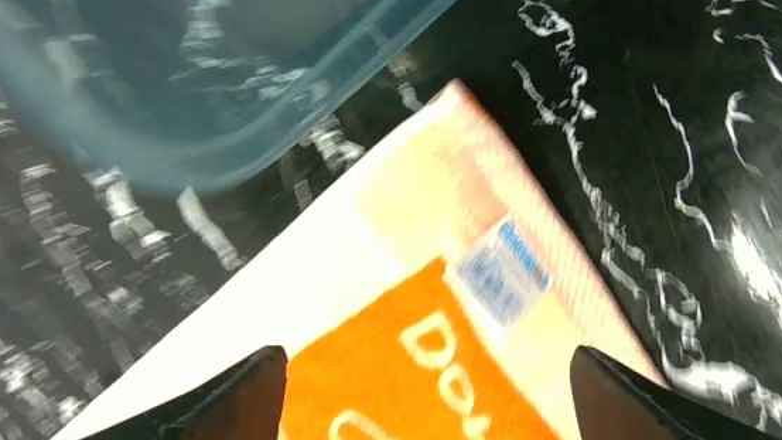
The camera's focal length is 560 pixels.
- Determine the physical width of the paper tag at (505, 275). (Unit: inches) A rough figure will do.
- 1 inch
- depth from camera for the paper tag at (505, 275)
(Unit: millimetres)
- 217 millimetres
